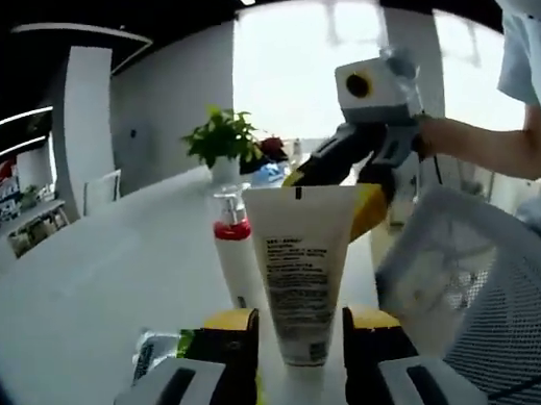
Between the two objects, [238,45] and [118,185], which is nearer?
[118,185]

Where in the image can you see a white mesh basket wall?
(480, 293)

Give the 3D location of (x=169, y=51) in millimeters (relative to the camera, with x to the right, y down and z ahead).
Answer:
(-1345, -1936, 2122)

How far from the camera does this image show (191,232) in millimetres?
519

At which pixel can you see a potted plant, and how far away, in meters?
(221, 142), 0.956 meters

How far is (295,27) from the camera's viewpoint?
6.093 ft

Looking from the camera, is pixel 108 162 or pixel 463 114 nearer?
pixel 463 114

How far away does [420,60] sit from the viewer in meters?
1.535

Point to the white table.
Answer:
(95,293)

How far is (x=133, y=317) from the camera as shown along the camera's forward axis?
0.250m

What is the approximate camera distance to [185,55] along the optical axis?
211.5cm

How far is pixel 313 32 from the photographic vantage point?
6.023 feet

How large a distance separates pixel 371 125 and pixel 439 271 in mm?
195

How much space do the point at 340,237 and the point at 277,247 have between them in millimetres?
34

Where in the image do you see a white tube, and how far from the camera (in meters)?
[297, 260], 0.119 meters

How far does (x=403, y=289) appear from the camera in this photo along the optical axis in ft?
0.805

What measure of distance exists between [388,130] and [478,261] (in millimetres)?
180

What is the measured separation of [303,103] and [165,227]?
198.8 cm

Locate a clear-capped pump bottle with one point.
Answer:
[232,232]

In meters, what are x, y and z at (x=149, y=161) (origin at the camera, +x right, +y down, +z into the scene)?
(-1.635, -0.559, 2.621)

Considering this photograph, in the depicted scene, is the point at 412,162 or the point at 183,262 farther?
the point at 183,262

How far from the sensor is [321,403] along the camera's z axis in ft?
0.440
